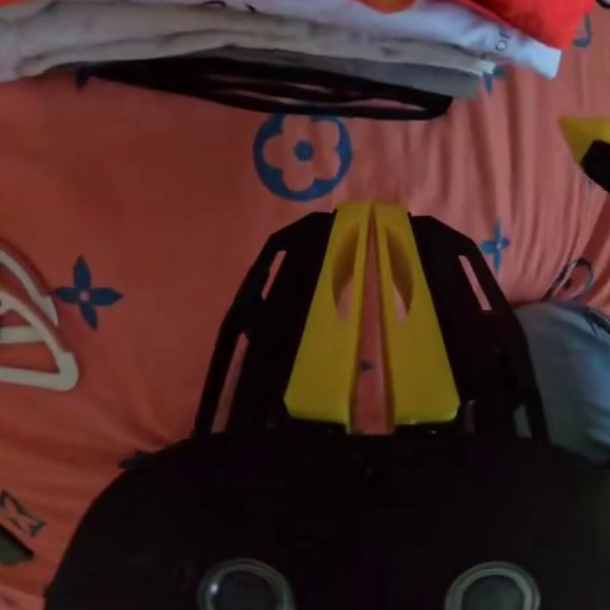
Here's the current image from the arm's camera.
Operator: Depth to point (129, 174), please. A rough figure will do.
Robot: About 221 mm from the camera.
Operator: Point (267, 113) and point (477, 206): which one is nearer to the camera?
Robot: point (267, 113)
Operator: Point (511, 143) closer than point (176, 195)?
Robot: no
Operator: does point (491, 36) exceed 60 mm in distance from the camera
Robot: yes
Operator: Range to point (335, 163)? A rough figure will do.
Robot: Around 251 mm.
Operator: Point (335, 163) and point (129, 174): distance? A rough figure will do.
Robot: It's about 154 mm.
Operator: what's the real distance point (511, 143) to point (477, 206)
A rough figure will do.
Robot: My estimate is 79 mm.
